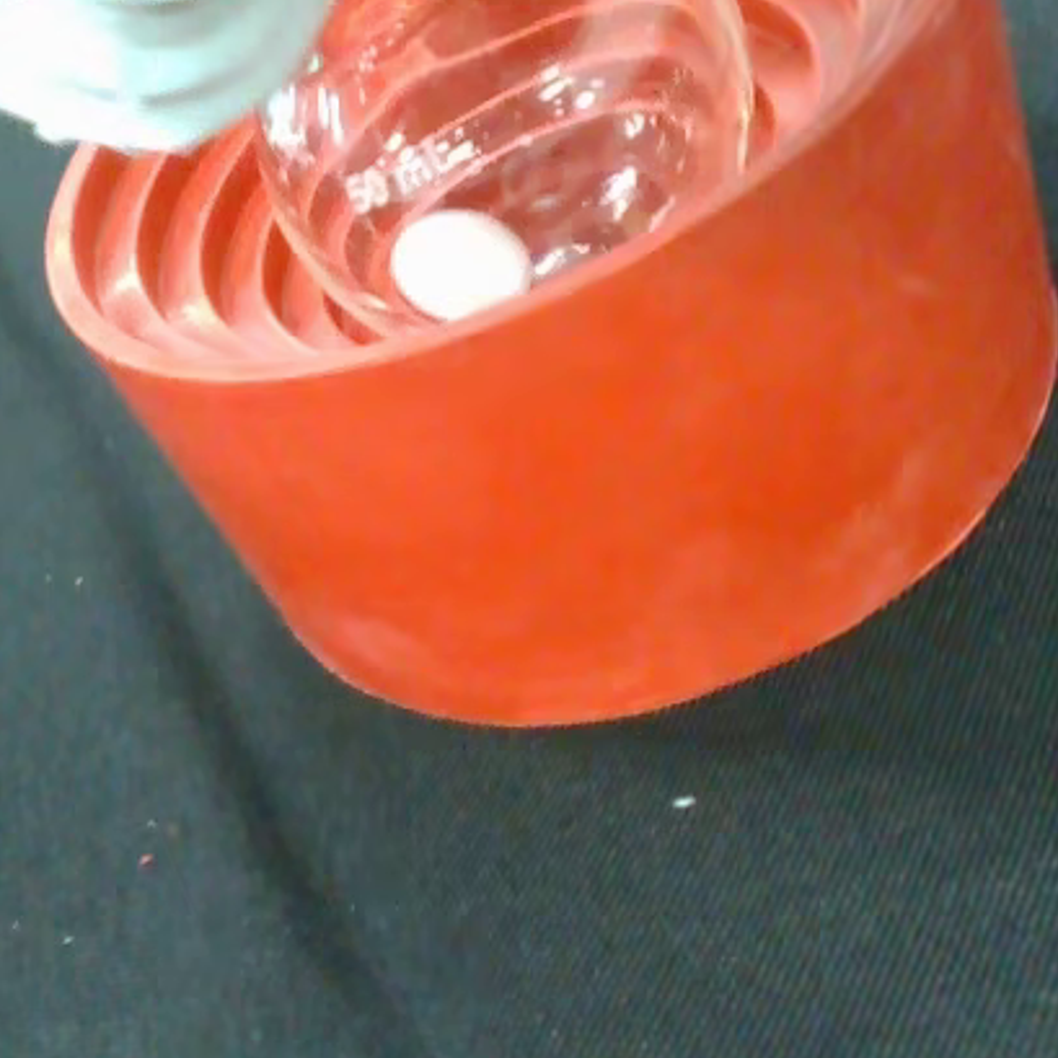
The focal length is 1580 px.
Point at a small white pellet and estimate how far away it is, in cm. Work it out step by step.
Location: (461, 262)
Opposite edges: (396, 285), (519, 238)
Span in pixels = √((519 - 396)² + (285 - 238)²) = 132 px
Actual span ≈ 1.3 cm
Distance from the camera = focal length × actual span / span in pixels = 1580 × 1.3 / 132 = 15.6 cm
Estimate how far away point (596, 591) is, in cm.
14.0
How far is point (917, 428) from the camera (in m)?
0.139
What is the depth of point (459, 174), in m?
0.160
